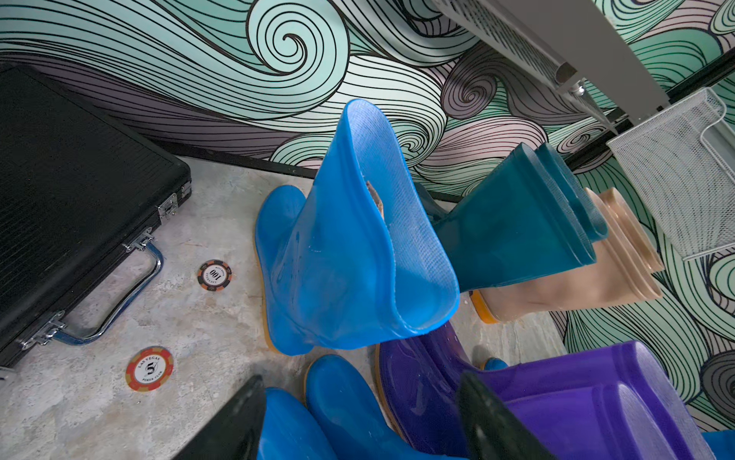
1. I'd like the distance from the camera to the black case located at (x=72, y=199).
258 mm
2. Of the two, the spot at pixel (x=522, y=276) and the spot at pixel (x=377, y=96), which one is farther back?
the spot at pixel (x=377, y=96)
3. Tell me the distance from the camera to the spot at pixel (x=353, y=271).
170 mm
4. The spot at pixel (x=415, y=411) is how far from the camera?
342 mm
